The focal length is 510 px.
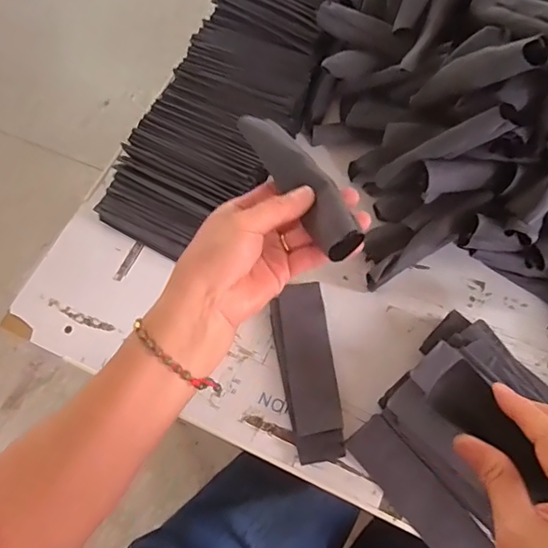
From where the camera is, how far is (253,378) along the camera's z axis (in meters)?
0.51

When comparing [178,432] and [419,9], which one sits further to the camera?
[178,432]

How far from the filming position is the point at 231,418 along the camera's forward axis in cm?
49.8

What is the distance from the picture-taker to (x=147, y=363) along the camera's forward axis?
1.103ft

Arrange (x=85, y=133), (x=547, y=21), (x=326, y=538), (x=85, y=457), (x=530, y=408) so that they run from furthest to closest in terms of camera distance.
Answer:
1. (x=85, y=133)
2. (x=326, y=538)
3. (x=547, y=21)
4. (x=85, y=457)
5. (x=530, y=408)

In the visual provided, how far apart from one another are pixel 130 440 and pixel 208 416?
0.16m

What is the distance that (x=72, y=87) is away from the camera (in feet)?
6.25

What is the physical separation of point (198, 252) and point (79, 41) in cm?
190.6

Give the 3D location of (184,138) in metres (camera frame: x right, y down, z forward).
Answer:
(-0.101, -0.153, 0.580)

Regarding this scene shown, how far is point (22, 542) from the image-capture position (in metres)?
0.32

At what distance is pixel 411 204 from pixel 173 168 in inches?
10.45

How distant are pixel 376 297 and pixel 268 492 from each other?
0.755 feet

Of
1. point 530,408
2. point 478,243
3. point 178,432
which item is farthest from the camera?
point 178,432

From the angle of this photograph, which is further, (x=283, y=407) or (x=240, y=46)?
(x=240, y=46)

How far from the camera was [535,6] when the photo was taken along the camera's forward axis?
1.425 ft

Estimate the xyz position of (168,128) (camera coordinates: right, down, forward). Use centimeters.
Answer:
(-11.9, -16.6, 58.4)

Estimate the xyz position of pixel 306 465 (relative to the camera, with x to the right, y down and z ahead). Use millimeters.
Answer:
(30, 177, 477)

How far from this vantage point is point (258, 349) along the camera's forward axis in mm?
522

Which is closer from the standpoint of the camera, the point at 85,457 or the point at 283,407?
the point at 85,457

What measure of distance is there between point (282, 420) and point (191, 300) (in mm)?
207

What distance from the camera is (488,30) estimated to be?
0.46 meters

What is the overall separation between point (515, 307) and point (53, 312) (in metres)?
0.49

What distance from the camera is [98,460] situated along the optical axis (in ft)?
1.10
